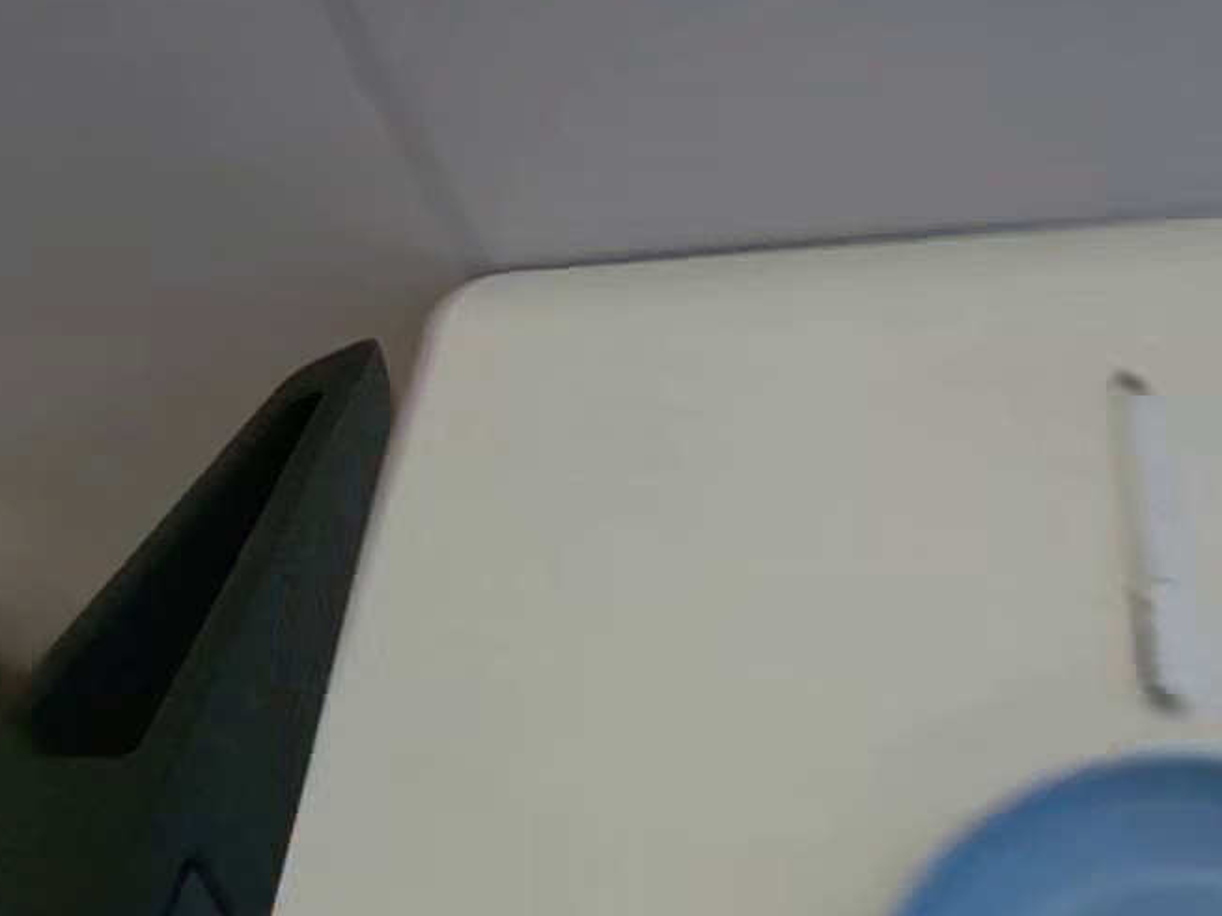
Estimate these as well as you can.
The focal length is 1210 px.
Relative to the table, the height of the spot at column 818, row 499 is 0.000 m.
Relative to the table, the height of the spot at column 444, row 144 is 0.081 m.
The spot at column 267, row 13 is 0.157 m above the table.
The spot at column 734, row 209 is 0.027 m above the table.
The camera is 0.402 m above the table.
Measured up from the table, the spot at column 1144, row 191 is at 0.017 m.
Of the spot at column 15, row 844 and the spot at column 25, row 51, the spot at column 15, row 844 is higher.
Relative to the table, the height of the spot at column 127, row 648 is 0.337 m.
